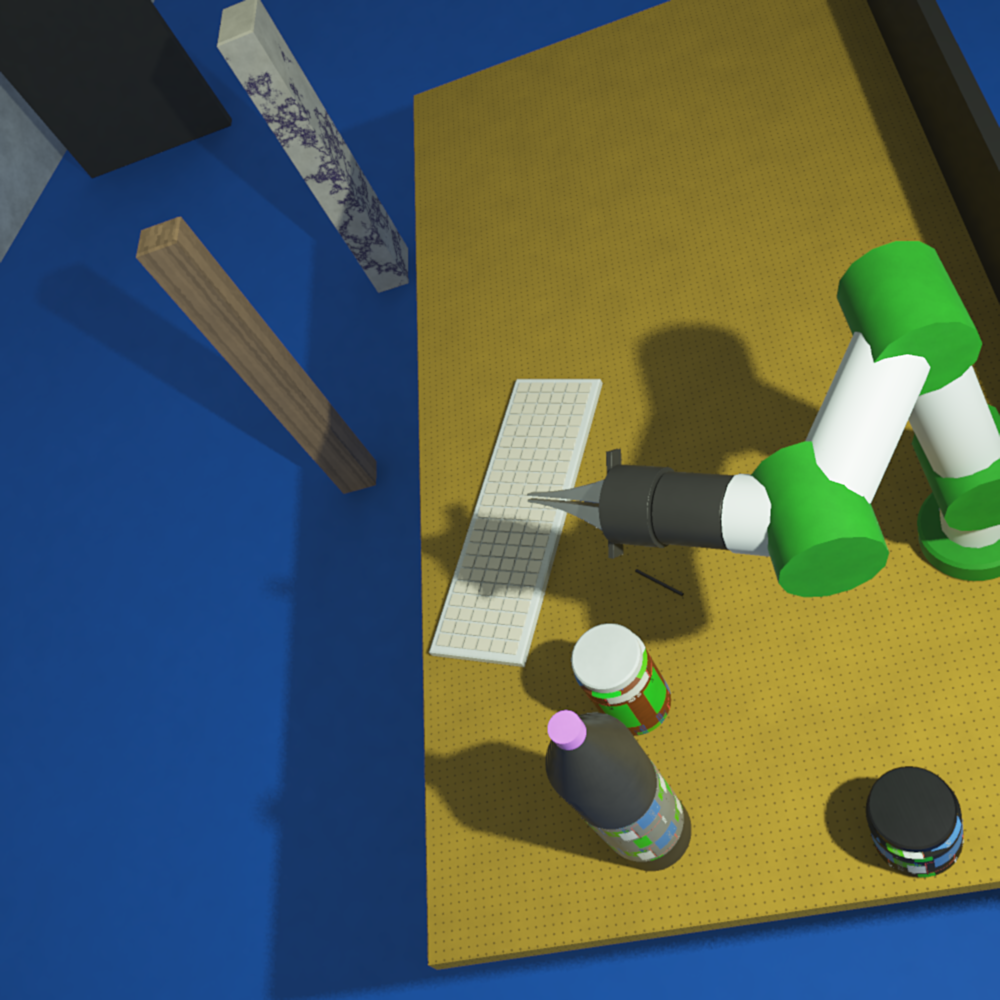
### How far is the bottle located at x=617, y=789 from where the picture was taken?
approx. 99 cm

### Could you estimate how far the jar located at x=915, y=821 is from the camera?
approx. 102 cm

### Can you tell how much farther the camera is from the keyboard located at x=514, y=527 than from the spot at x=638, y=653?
approx. 30 cm

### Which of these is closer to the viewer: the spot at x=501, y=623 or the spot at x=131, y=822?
the spot at x=501, y=623

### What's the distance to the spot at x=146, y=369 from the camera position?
approx. 319 cm

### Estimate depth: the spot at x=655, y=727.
approx. 125 cm

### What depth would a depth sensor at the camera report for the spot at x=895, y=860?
approx. 105 cm

